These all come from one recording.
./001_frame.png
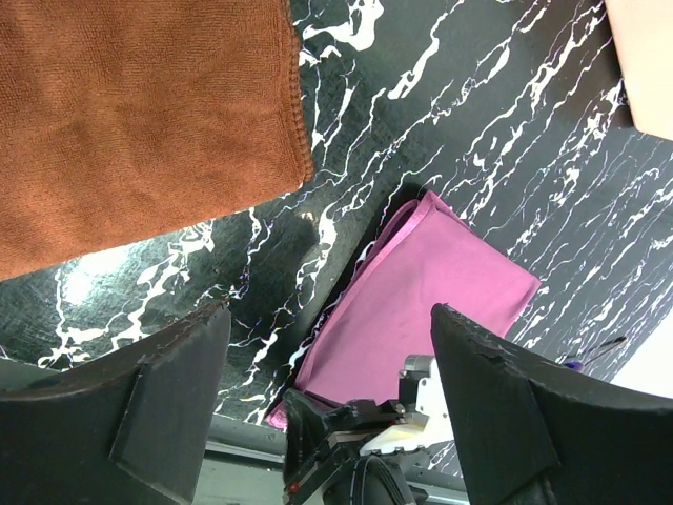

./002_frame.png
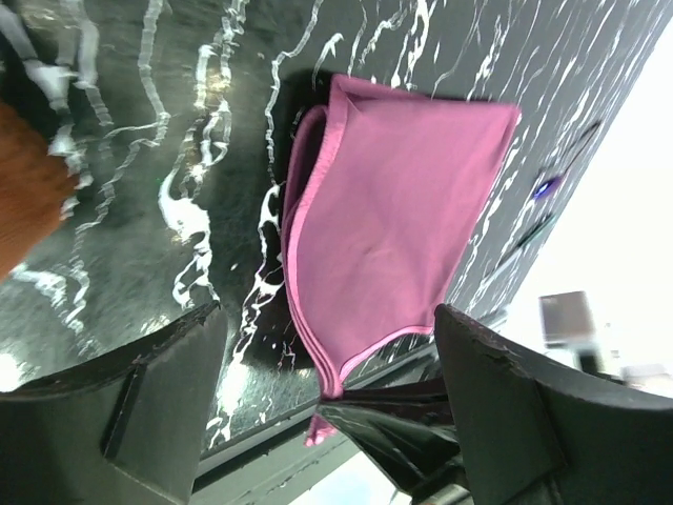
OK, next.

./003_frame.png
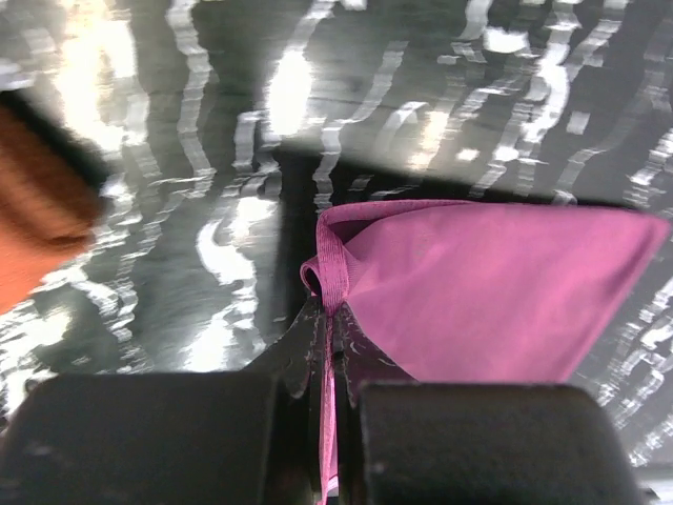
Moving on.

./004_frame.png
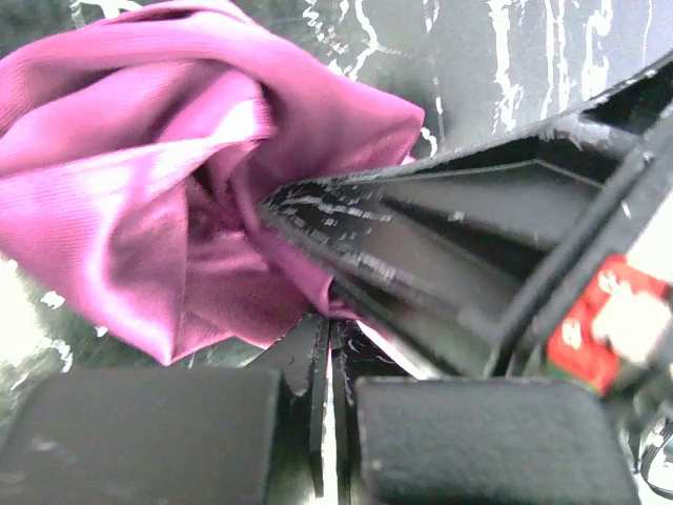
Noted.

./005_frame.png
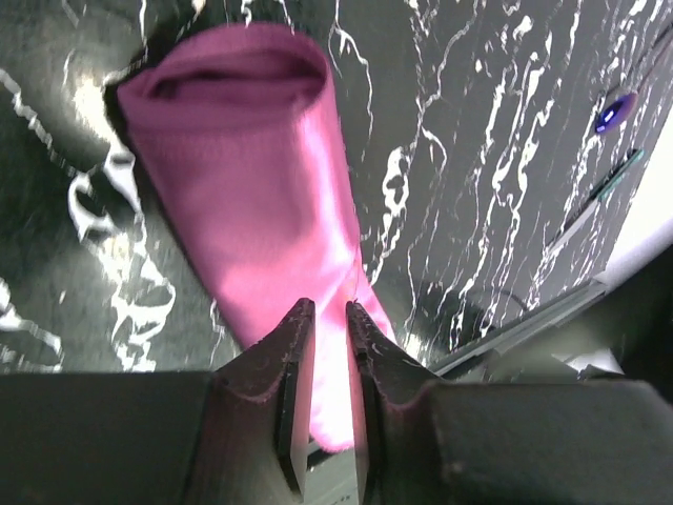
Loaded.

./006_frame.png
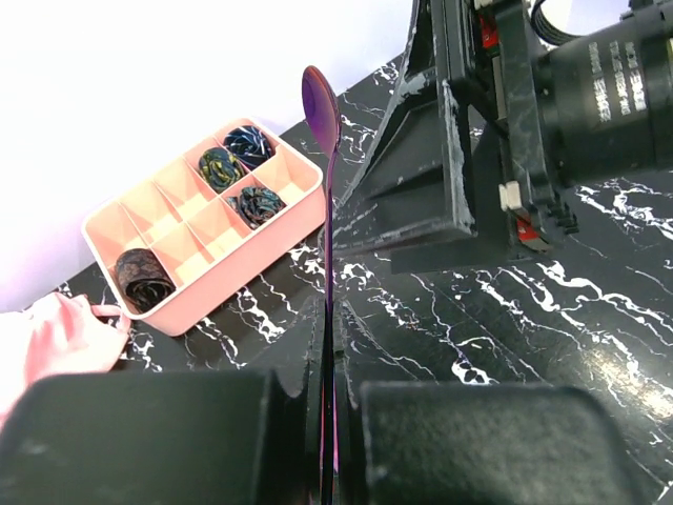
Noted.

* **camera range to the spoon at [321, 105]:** 19.0 centimeters
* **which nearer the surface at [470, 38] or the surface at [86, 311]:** The surface at [470, 38]
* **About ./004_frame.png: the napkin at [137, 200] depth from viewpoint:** 9.7 centimeters
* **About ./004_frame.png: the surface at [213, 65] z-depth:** 10.2 centimeters
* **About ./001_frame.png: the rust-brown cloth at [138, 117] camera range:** 19.5 centimeters
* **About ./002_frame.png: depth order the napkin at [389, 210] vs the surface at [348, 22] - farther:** The napkin at [389, 210]
